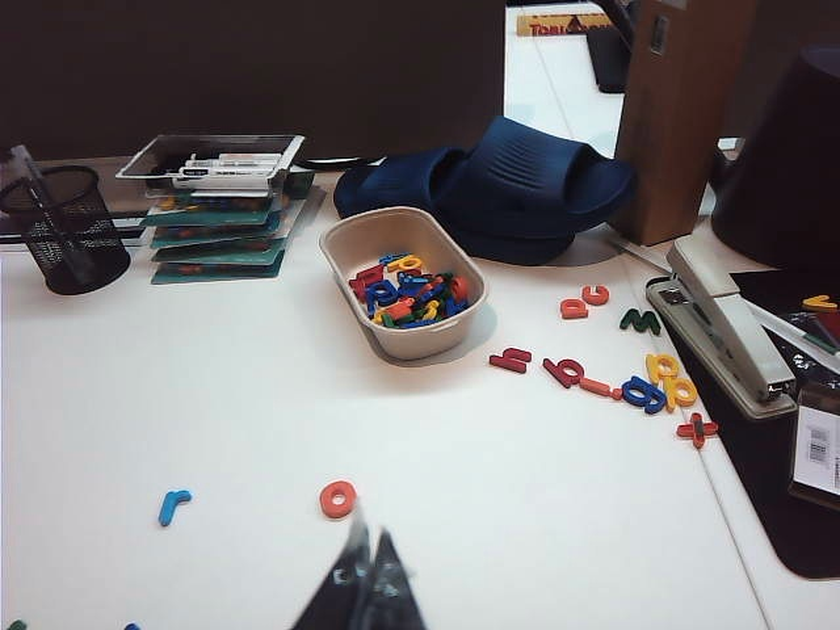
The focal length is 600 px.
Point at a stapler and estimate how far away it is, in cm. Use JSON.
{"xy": [701, 302], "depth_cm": 47.6}
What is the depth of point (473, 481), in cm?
41.1
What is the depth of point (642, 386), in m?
0.460
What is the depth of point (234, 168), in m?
0.637
